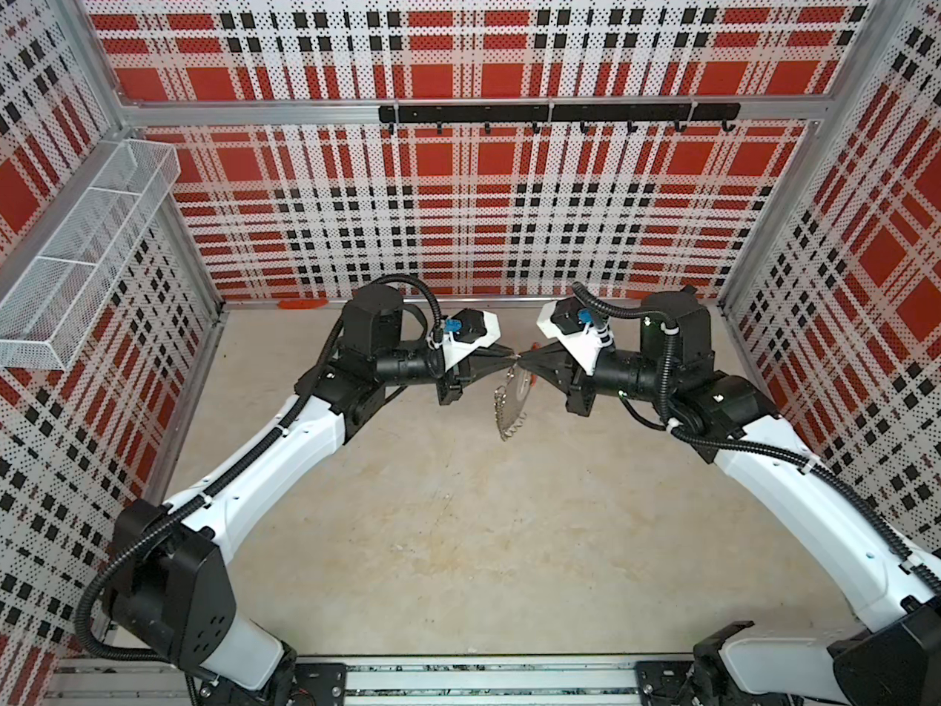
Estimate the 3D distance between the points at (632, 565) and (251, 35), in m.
1.027
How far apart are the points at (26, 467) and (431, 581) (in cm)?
59.1
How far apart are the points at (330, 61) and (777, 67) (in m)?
0.726
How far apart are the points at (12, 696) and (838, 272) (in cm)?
138.1
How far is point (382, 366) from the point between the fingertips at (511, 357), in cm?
17.5
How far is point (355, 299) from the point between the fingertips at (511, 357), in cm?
22.6
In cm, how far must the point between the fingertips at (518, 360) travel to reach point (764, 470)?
30.7
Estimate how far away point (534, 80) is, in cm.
90.2
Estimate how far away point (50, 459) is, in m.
0.776
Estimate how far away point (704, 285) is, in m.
1.249
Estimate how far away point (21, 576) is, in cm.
71.5
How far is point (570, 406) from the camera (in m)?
0.656
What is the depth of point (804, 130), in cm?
96.8
